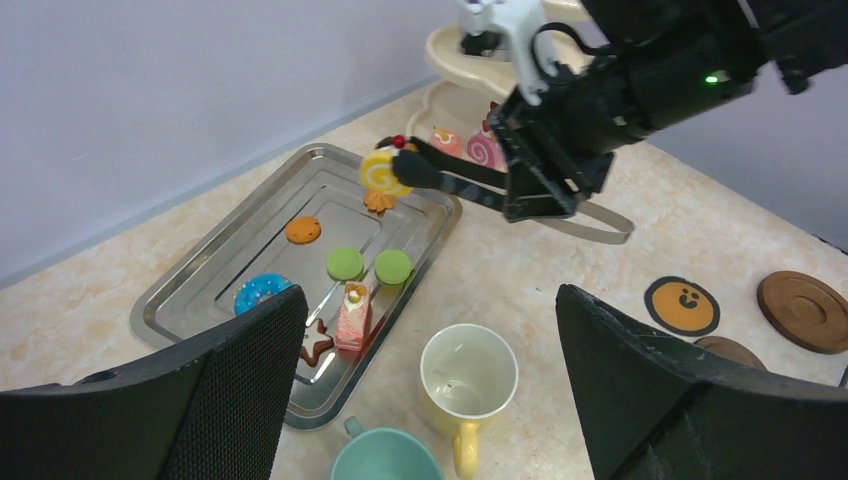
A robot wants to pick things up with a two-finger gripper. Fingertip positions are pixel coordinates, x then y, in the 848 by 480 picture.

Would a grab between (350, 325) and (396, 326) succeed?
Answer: No

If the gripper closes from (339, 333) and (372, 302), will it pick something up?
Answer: No

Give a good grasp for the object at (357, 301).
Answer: [[333, 314], [379, 320]]

